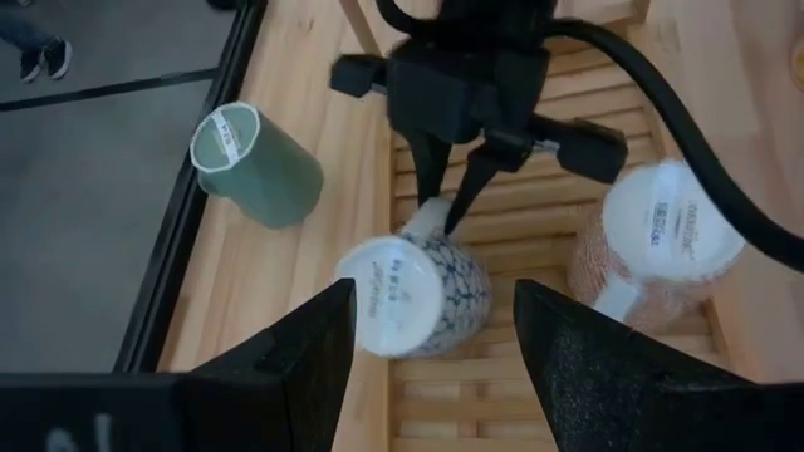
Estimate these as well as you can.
**Question:** Is the green mug at (260, 171) less than 68 centimetres away from the gripper tips or not?
**Answer:** Yep.

**Question:** Is the white mug at (660, 244) beyond where the jaws end up after a 4 centimetres advance along their pointing direction?
**Answer:** Yep.

**Question:** Distance from the end of the fingers to the blue-patterned mug at (422, 284), please. Use a full sentence.
**Answer:** Measured from the fingertips, the blue-patterned mug at (422, 284) is 12.6 centimetres away.

